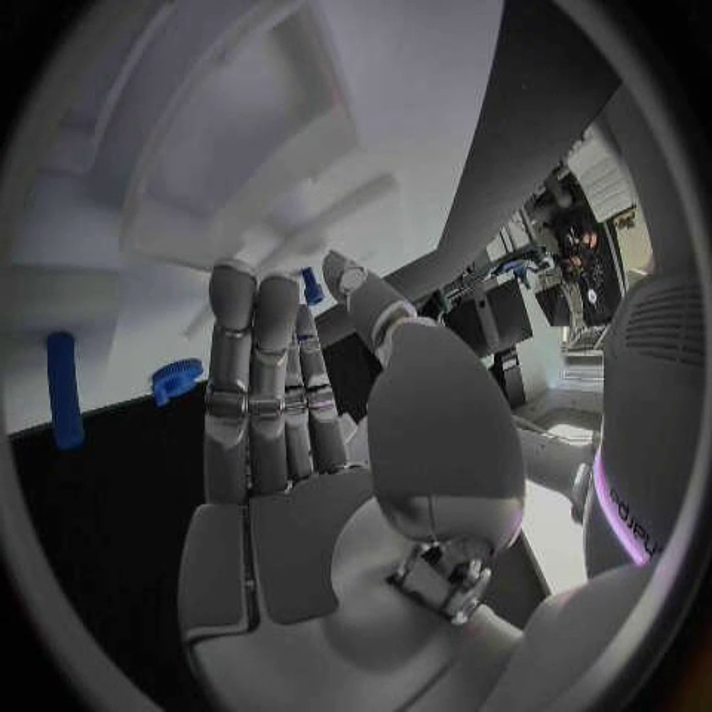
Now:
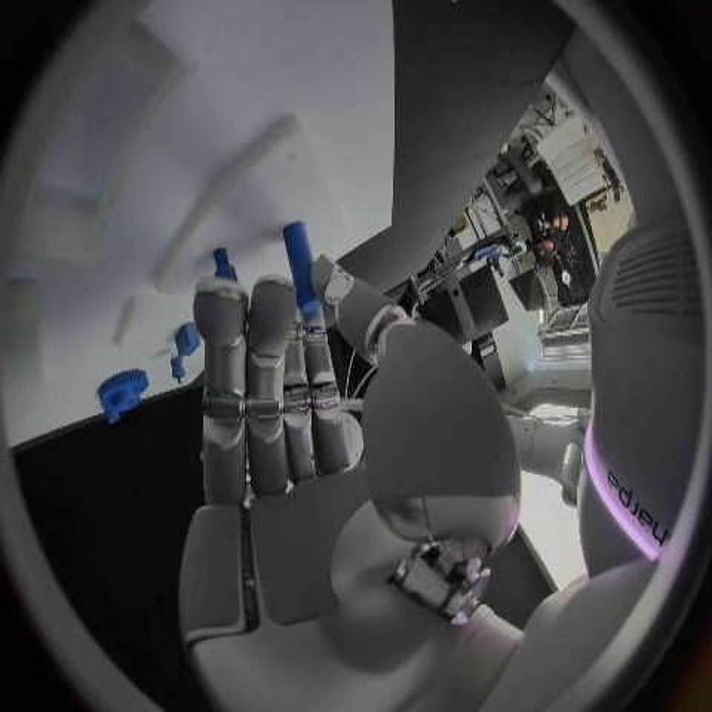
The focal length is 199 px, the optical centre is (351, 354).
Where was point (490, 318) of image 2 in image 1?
[514, 332]
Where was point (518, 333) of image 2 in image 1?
[541, 349]
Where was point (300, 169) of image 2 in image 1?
[384, 211]
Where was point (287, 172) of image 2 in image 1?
[375, 213]
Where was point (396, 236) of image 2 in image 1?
[438, 256]
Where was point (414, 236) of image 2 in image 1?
[452, 255]
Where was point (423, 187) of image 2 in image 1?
[468, 219]
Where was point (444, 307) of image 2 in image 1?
[469, 318]
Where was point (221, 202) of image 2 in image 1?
[322, 232]
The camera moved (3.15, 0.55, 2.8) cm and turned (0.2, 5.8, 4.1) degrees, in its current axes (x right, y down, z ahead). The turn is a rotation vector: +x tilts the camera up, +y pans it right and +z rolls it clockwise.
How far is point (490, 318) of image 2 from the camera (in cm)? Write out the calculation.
In image 1: (514, 332)
Lens distortion: too large to triangulate
Depth by eye ≈ 101.1 cm
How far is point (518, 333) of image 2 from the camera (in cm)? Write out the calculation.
In image 1: (541, 349)
Lens distortion: too large to triangulate
Depth by eye ≈ 273.8 cm
